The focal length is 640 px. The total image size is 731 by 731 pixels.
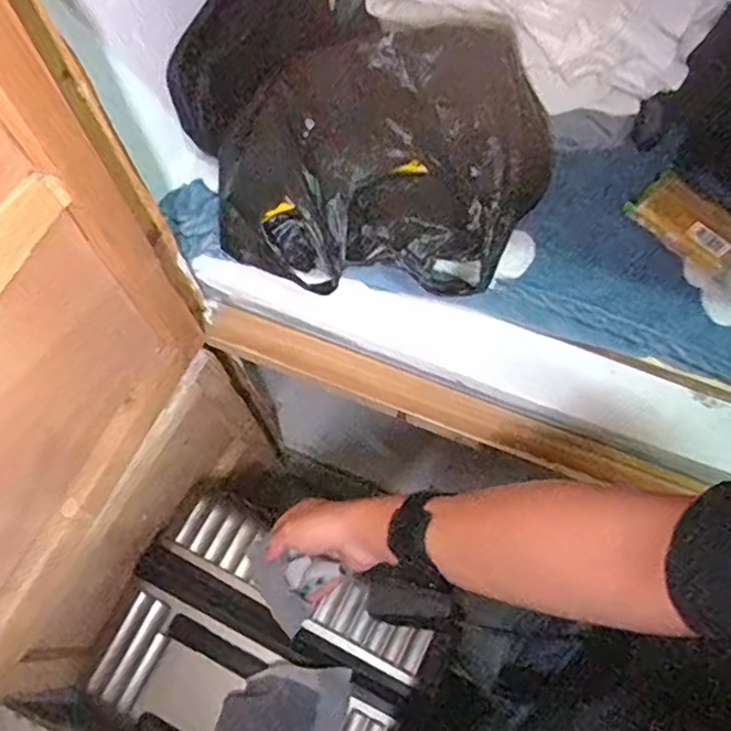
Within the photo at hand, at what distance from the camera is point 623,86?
23.40 inches

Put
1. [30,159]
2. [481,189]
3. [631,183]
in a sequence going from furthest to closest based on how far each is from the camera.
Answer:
[631,183] → [481,189] → [30,159]

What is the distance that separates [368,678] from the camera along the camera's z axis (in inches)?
27.57

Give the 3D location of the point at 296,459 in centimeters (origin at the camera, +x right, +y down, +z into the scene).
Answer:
(-13.1, 17.7, 119.4)

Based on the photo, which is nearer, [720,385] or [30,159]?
[30,159]

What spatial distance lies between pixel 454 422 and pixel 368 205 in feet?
0.766

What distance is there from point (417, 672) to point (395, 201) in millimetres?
506

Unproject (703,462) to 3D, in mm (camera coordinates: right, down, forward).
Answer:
(305, 88, 581)

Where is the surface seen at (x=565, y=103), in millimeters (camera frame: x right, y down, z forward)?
(184, -241, 610)

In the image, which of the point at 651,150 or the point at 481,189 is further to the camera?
the point at 651,150

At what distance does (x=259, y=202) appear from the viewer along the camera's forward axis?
0.592 m

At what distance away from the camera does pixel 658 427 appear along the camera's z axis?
59.6 centimetres

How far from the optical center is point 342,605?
0.733m

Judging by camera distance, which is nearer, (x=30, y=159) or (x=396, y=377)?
(x=30, y=159)

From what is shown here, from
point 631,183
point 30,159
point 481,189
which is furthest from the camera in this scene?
point 631,183

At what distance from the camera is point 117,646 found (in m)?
0.721

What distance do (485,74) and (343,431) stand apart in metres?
0.724

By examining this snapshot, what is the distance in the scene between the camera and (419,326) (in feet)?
2.090

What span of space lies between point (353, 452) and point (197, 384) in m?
0.497

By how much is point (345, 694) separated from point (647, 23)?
703mm

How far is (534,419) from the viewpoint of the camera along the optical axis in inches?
24.96

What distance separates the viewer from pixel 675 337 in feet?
1.893

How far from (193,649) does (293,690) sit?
0.418 ft
